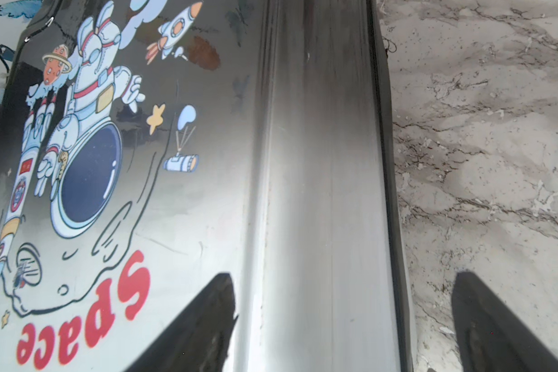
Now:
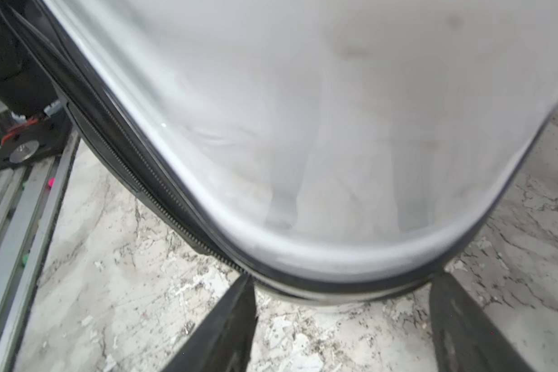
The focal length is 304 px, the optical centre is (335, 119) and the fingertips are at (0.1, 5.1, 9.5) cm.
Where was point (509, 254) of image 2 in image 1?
[442, 138]
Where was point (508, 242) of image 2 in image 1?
[439, 131]
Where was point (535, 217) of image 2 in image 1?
[446, 102]
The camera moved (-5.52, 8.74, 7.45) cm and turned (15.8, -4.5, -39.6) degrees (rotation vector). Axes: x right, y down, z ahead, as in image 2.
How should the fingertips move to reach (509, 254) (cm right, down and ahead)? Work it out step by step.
Match in image 1: (442, 138)
Lens distortion: small
Corrected for the turn = (442, 138) rotated by (-15.8, 4.5, 39.6) degrees = (407, 304)
Parallax in x = 407 - 509 = -102 px
Pixels from centre = 407 - 335 = 72 px
Depth = (focal length * move right - pixels from centre * move ahead) / parallax = (304 * (-5.52) - 72 * 7.45) / (-102) = (-1678.08 - 536.4) / (-102) = -2214.48 / (-102) = 21.7 cm
Right of the camera ≈ 12.4 cm
Down from the camera ≈ 9.0 cm
From the fingertips = (right, down, depth) - fingertips = (12.4, 9.0, 21.7) - (0.1, 5.1, 9.5) = (12.3, 3.9, 12.2) cm
Between the fingers? no
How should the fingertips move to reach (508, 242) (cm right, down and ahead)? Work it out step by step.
Match in image 1: (439, 131)
Lens distortion: small
Corrected for the turn = (439, 131) rotated by (-15.8, 4.5, 39.6) degrees = (409, 294)
Parallax in x = 409 - 508 = -99 px
Pixels from centre = 409 - 335 = 74 px
Depth = (focal length * move right - pixels from centre * move ahead) / parallax = (304 * (-5.52) - 74 * 7.45) / (-99) = (-1678.08 - 551.3) / (-99) = -2229.38 / (-99) = 22.5 cm
Right of the camera ≈ 12.8 cm
Down from the camera ≈ 8.4 cm
From the fingertips = (right, down, depth) - fingertips = (12.8, 8.4, 22.5) - (0.1, 5.1, 9.5) = (12.7, 3.3, 13.0) cm
Between the fingers? no
